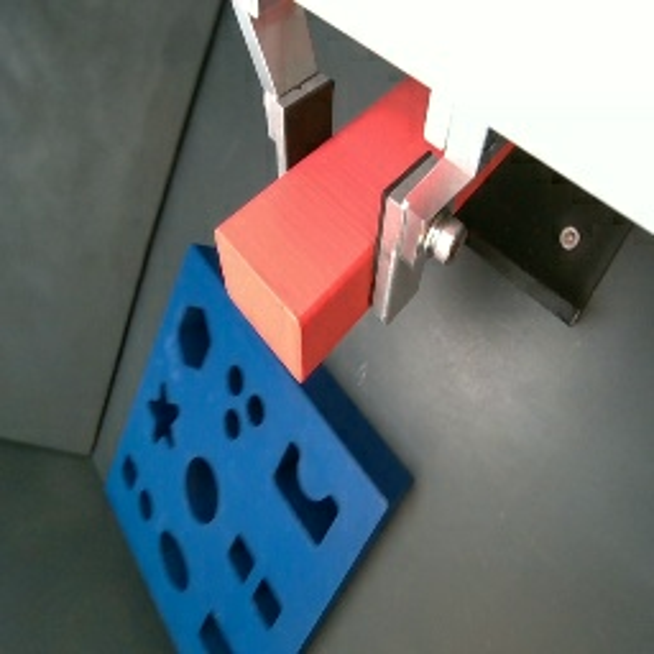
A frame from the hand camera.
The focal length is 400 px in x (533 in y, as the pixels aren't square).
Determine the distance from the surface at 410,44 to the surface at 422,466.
Approx. 24.3 cm.
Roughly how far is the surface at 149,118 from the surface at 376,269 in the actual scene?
Approx. 36.7 cm.
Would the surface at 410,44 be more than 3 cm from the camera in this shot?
Yes.
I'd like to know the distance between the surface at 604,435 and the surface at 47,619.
Approx. 50.5 cm.
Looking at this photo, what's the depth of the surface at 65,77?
Approx. 37.9 cm.
